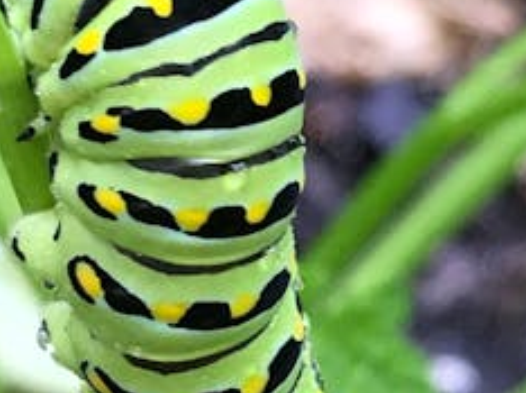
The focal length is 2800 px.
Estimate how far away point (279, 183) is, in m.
0.126
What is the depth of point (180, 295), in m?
0.126
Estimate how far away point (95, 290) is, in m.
0.126
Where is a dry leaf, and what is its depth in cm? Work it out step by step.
Pixel: (390, 21)
Edges: (288, 10), (513, 30)
Apparent size = √((513 - 288)² + (30 - 10)²) = 226 px
Actual size ≈ 2.2 cm
Distance from the camera = focal length · actual size / apparent size = 2800 · 2.2 / 226 = 27.3 cm
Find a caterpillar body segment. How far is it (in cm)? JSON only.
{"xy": [178, 241], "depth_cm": 12.5}
